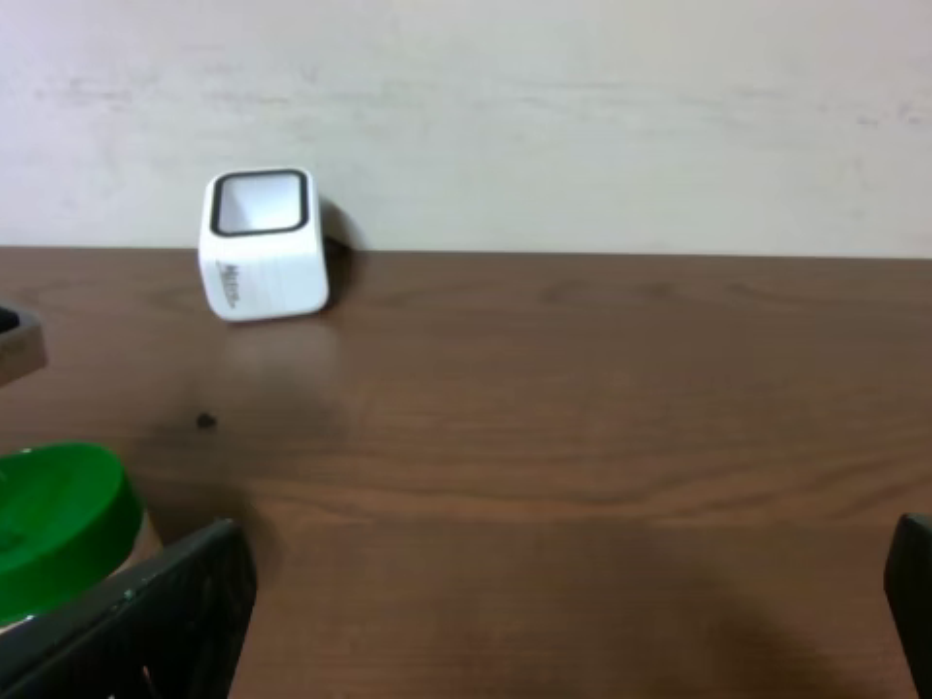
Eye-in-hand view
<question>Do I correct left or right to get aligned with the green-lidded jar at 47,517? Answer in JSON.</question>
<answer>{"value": "left"}</answer>
